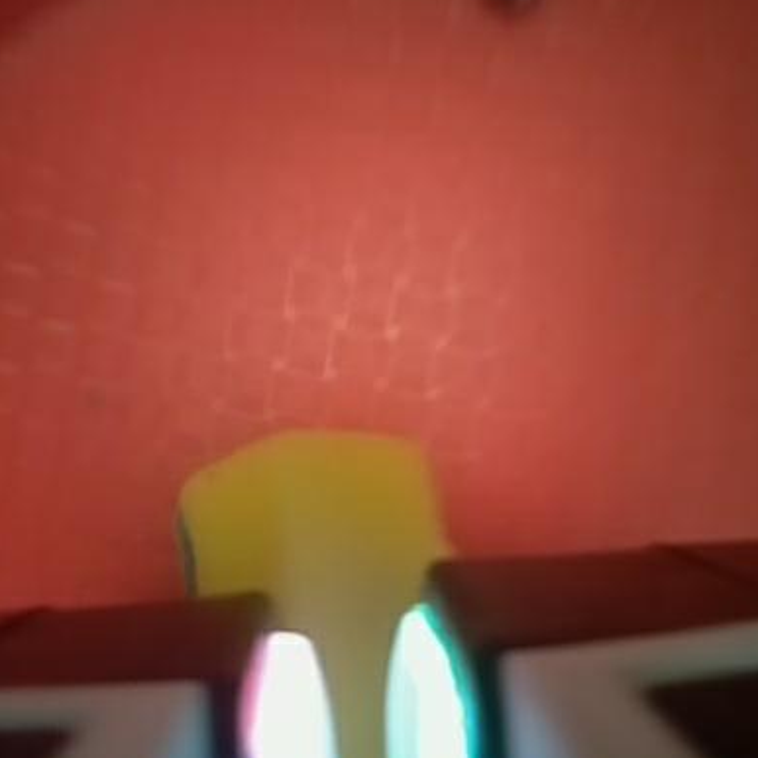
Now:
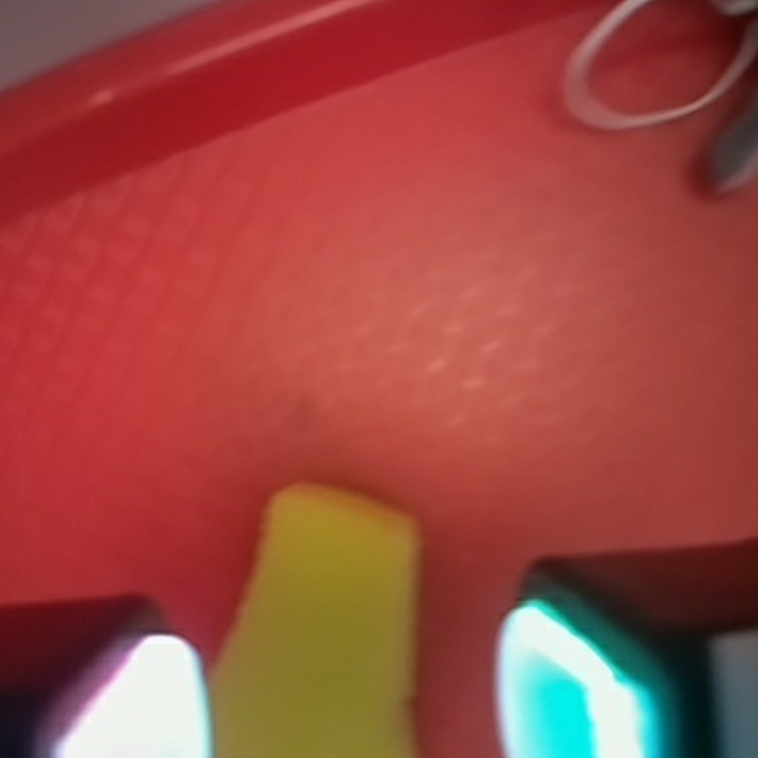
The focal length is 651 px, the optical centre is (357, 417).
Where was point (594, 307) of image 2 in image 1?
[420, 173]
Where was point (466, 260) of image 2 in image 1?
[254, 159]
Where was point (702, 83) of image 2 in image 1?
out of view
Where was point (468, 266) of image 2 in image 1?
[258, 166]
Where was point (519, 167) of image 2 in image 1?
[286, 37]
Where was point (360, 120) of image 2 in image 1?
[86, 36]
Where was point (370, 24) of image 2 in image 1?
out of view
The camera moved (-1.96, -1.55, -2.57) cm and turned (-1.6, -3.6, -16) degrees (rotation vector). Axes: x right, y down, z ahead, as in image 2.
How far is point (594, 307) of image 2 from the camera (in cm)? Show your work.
Match in image 1: (420, 173)
Lens distortion: small
Corrected for the turn = (420, 173) rotated by (1.6, 3.6, 16) degrees = (531, 183)
Disparity in y = 183 - 307 = -124 px
Pixels from centre = 183 - 417 = -234 px
Depth = (focal length * move down - pixels from centre * move ahead) / disparity = (651 * (-1.55) - (-234) * (-2.57)) / (-124) = (-1009.05 - 601.38) / (-124) = -1610.43 / (-124) = 13.0 cm
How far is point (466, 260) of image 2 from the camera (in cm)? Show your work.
Match in image 1: (254, 159)
Lens distortion: small
Corrected for the turn = (254, 159) rotated by (1.6, 3.6, 16) degrees = (372, 126)
Disparity in y = 126 - 260 = -134 px
Pixels from centre = 126 - 417 = -291 px
Depth = (focal length * move down - pixels from centre * move ahead) / disparity = (651 * (-1.55) - (-291) * (-2.57)) / (-134) = (-1009.05 - 747.87) / (-134) = -1756.92 / (-134) = 13.1 cm
